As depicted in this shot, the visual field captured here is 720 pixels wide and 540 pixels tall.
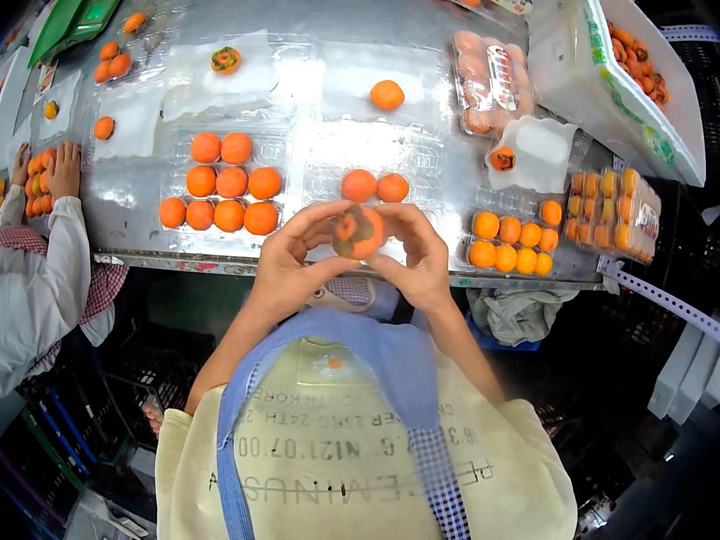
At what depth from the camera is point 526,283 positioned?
0.498 m

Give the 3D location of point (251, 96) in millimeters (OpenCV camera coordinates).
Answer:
(-170, -272, 348)

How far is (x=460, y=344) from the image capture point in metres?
0.308

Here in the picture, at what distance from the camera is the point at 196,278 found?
103.8cm

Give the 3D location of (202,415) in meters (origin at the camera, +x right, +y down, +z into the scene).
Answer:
(-0.156, 0.145, 0.215)

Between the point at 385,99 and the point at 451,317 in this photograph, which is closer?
the point at 451,317

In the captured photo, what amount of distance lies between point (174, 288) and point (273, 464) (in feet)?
4.030

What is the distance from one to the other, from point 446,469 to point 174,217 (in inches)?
18.67

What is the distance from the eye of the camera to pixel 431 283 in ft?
0.871

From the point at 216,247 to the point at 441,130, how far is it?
1.405 feet

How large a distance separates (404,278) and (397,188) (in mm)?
202

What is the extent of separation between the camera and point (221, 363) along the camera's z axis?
0.269m

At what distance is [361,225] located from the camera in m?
0.232

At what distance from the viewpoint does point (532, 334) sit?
1.109 metres

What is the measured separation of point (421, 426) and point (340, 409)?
0.210ft

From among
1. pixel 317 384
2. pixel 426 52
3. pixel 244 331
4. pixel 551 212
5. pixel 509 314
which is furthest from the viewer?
pixel 509 314

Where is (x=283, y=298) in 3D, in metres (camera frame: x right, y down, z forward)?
(-0.068, 0.025, 0.242)

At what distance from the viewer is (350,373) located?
234mm

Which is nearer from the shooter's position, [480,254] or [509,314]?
[480,254]

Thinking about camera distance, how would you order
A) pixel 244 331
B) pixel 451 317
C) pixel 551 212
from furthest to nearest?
pixel 551 212 > pixel 451 317 > pixel 244 331

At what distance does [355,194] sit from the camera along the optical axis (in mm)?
404

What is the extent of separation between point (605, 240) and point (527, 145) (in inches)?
9.52
